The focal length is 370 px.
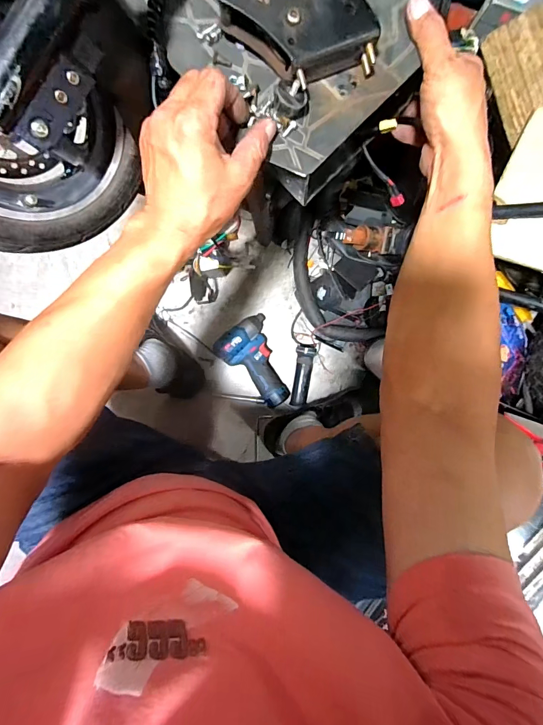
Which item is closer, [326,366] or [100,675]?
[100,675]

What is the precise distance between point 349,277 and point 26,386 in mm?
628

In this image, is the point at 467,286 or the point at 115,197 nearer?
the point at 467,286

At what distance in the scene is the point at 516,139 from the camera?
2.000 ft

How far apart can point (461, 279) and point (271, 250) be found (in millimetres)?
535

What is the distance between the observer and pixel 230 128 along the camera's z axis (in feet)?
1.12

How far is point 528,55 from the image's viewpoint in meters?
0.59

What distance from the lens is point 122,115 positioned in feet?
1.17

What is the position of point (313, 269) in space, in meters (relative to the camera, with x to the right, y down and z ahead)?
(0.090, -0.201, 0.802)

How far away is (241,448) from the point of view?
82.6 cm

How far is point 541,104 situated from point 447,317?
0.54 m

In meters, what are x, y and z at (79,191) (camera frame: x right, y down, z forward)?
(-0.199, -0.178, 0.386)

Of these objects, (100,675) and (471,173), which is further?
(471,173)

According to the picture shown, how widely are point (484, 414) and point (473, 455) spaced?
3.7cm

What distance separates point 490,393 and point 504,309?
53.9cm

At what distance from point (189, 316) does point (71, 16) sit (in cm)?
56.8

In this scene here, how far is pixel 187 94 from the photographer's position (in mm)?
289

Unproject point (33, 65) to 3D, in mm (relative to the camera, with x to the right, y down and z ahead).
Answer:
(-173, -215, 269)

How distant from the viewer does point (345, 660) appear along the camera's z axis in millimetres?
234

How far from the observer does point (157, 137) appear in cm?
29.5

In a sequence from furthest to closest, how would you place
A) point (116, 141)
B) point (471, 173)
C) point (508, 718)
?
point (116, 141) > point (471, 173) > point (508, 718)

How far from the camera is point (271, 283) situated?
31.94 inches

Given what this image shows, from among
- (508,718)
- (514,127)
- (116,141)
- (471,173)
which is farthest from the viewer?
(514,127)
